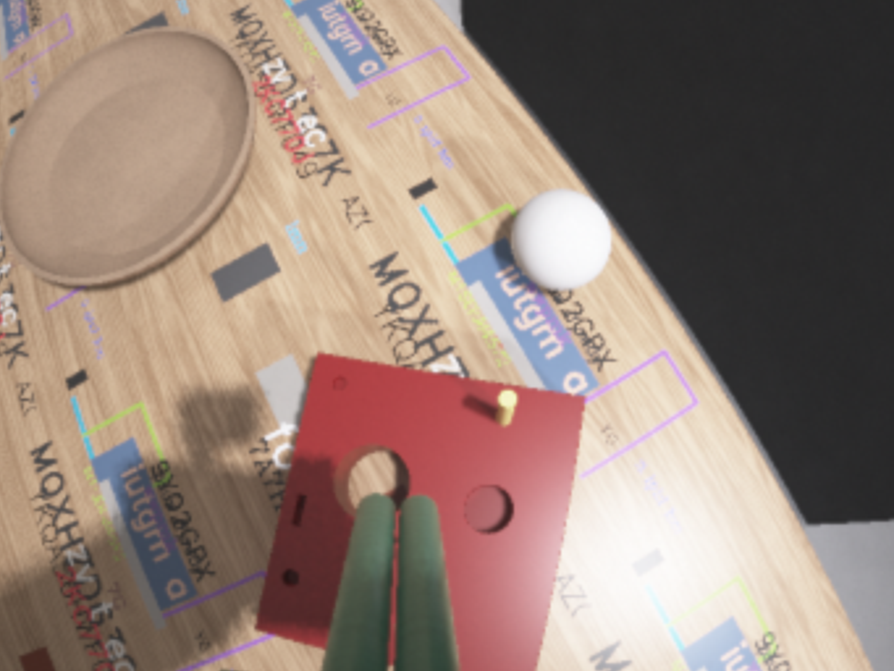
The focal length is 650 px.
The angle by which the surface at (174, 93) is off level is 1 degree.
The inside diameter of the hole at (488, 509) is 25 mm.
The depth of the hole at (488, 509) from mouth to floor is 15 mm.
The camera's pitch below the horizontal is 74 degrees.
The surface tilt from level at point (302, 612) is 0 degrees.
